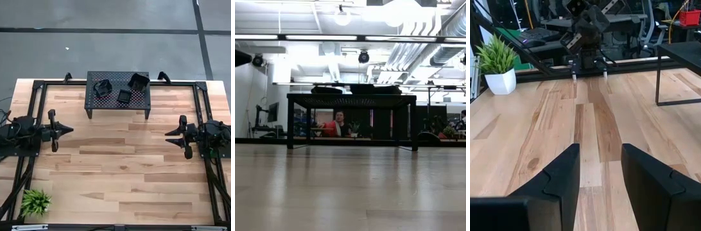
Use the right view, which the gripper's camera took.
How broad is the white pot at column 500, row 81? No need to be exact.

8 cm

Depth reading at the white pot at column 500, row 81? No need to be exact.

62 cm

